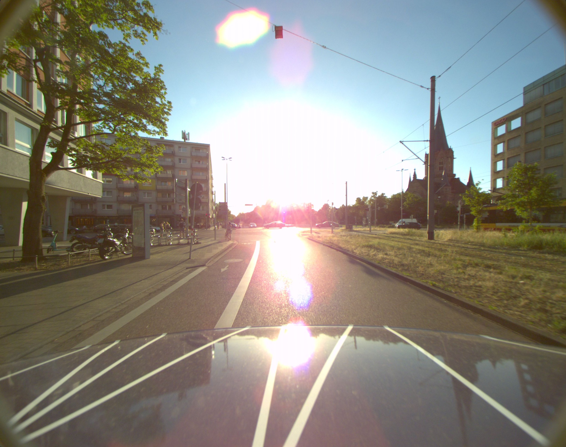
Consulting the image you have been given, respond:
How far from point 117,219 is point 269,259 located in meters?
50.4

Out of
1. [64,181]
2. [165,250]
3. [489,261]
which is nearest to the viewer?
[489,261]

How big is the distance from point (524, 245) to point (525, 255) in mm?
1167

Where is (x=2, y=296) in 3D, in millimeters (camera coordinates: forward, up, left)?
(4574, -1623, 6485)

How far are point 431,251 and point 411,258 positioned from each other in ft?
9.05

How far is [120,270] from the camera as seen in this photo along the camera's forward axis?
6850mm

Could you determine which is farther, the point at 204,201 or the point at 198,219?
the point at 198,219

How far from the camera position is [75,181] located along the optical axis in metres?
15.5

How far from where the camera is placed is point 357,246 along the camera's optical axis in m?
10.9

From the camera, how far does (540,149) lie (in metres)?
33.4

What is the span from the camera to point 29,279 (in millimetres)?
5865

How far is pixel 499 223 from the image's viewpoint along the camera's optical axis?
22.1 m

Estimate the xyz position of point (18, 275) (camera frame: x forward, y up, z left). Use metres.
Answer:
(6.55, -1.62, 8.75)

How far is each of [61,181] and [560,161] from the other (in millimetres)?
61701

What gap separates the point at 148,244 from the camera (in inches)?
327

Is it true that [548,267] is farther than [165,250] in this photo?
No

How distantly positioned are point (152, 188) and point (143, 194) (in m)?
2.31

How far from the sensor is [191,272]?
686 cm

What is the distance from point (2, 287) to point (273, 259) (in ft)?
25.6

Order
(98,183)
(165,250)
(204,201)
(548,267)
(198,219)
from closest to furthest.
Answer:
(548,267)
(165,250)
(98,183)
(204,201)
(198,219)

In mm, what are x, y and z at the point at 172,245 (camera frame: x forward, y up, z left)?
(13829, -1389, 7790)

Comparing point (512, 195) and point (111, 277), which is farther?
point (512, 195)

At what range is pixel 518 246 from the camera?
9.29 metres
